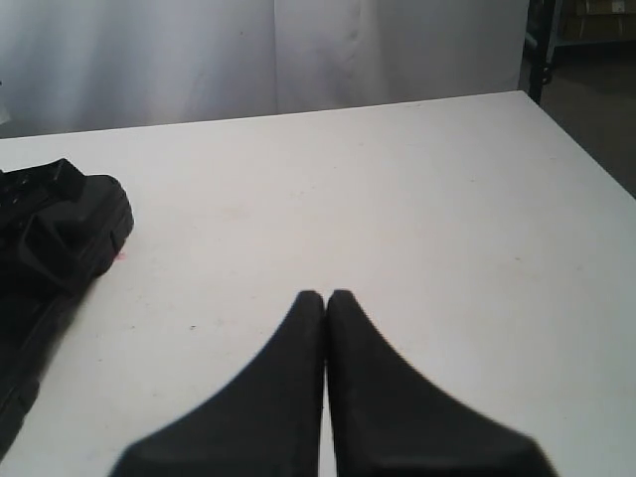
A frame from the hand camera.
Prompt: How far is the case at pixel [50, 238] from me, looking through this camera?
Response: I'd say 362 millimetres.

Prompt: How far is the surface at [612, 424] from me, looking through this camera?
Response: I'd say 282 millimetres.

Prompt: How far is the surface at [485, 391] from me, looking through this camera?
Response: I'd say 306 millimetres.

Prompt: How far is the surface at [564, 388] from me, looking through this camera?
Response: I'd say 303 millimetres.

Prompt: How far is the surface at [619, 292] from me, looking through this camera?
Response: I'd say 363 millimetres.

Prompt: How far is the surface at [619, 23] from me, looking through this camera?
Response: I'd say 2630 millimetres.

